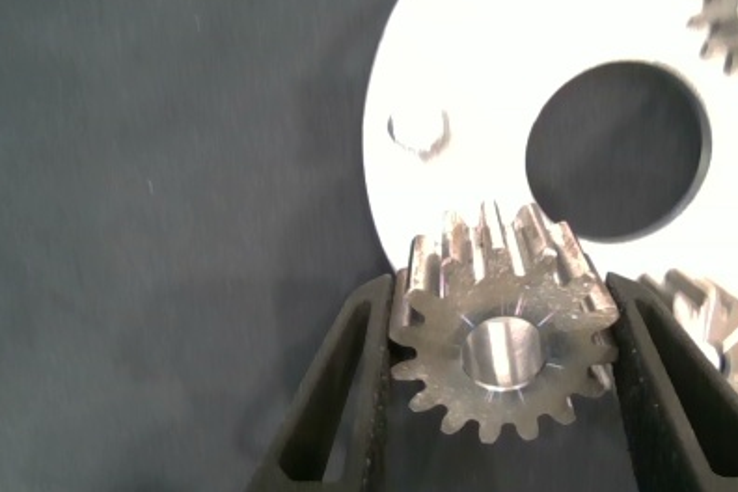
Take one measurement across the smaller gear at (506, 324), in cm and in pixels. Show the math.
Actual span ≈ 3.8 cm
Edges: (392, 324), (612, 324)
Span in pixels = 612 − 392 = 220 px
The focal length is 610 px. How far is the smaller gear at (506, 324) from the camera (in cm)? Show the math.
Depth = focal length × actual span ÷ span in pixels = 610 × 3.8 ÷ 220 = 10.5 cm
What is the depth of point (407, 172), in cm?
16.7
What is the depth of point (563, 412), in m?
0.116
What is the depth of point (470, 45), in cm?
15.6
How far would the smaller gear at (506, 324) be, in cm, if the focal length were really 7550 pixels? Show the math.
Depth = focal length × actual span ÷ span in pixels = 7550 × 3.8 ÷ 220 = 130.4 cm
